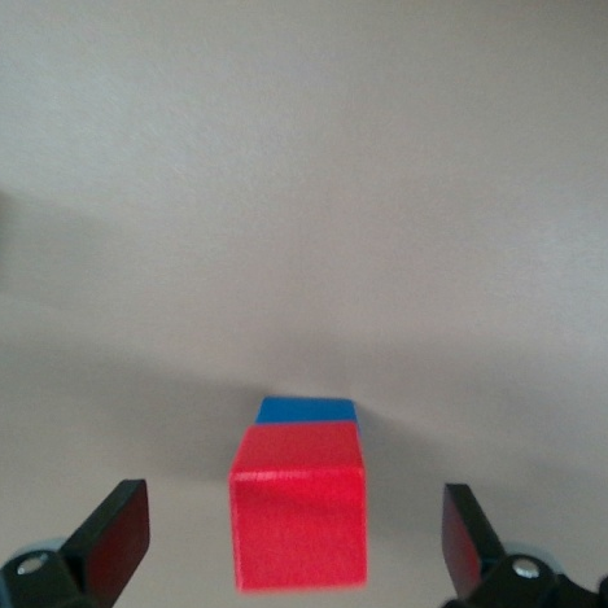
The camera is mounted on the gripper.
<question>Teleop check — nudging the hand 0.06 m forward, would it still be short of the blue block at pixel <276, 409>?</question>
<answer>Yes</answer>
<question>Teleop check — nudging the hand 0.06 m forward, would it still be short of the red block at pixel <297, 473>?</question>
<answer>No</answer>
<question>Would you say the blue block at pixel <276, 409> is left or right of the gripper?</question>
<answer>left</answer>
